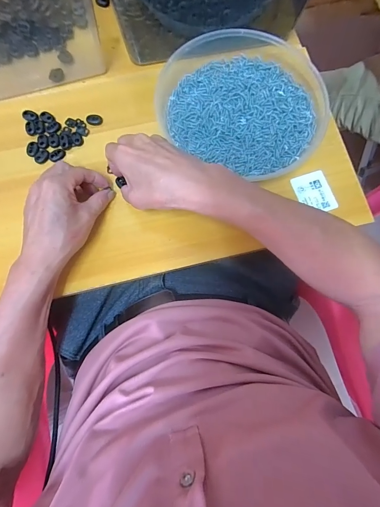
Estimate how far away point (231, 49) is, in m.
0.378
